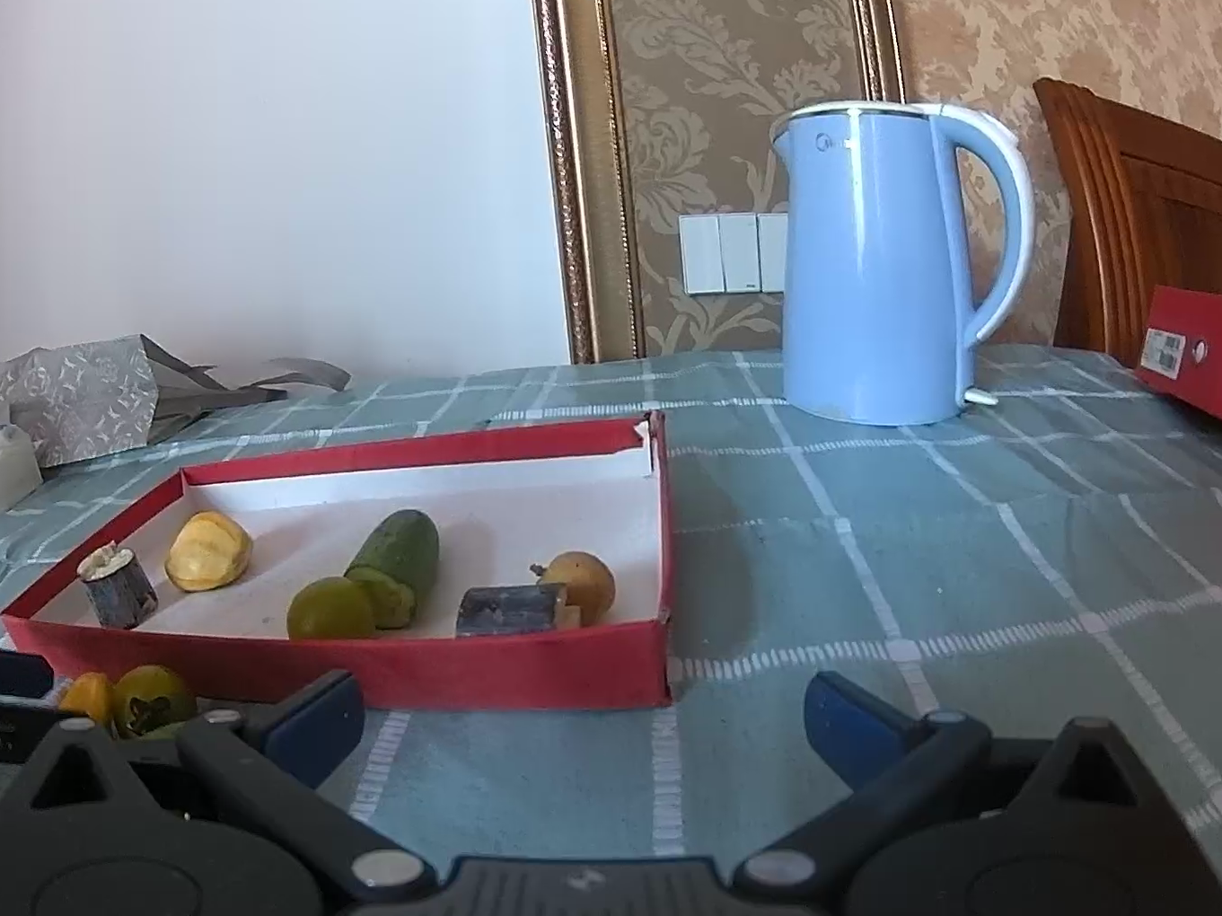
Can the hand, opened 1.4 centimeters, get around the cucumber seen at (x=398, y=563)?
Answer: No.
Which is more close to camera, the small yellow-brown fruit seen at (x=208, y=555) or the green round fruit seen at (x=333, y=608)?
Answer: green round fruit
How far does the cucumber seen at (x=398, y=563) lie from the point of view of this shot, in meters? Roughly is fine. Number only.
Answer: 0.26
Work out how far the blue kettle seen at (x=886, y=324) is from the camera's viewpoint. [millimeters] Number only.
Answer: 416
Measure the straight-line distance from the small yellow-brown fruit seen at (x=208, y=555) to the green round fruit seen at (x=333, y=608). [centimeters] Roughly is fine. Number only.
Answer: 12
